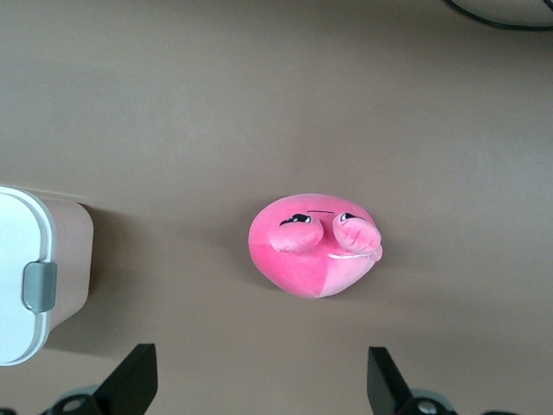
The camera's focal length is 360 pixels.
In the wrist camera image, what side-to-side and up-down translation aligns the tool tip with the toy at (312, 242)?
[A] right by 39 mm and up by 12 mm
[B] left by 39 mm and up by 12 mm

A

In the wrist camera image, what side-to-side and up-down translation aligns the tool tip with the lid at (21, 223)?
[A] right by 321 mm and down by 28 mm
[B] right by 321 mm and up by 28 mm
[C] left by 321 mm and up by 28 mm
[D] left by 321 mm and down by 28 mm

C

Along the gripper's pointing direction, would the toy at (312, 242) lie beyond a 120 mm advance?
[A] Yes
[B] No

A

How far must the jaws travel forward to reach the level of the lid at (21, 223)?
[A] 170 mm
[B] 289 mm

B

